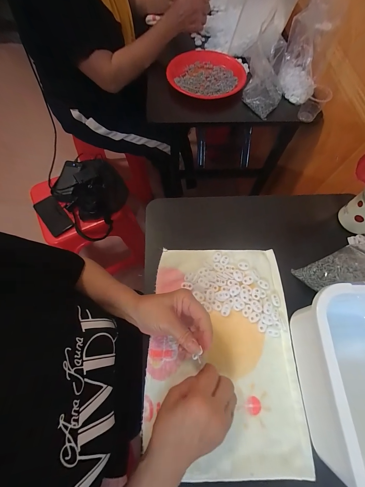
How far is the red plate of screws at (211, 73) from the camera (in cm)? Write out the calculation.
Edge pixels: (166, 74), (246, 74)
Actual size ≈ 25.1 cm
Size in pixels = 246 − 166 = 80 px
Focal length ≈ 210 px
Distance = focal length × actual size ÷ size in pixels = 210 × 25.1 ÷ 80 = 65.9 cm
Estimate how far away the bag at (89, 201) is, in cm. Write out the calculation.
Edge pixels: (65, 162), (111, 231)
Actual size ≈ 30.6 cm
Size in pixels = √((111 − 65)² + (231 − 162)²) = 83 px
Distance = focal length × actual size ÷ size in pixels = 210 × 30.6 ÷ 83 = 77.4 cm
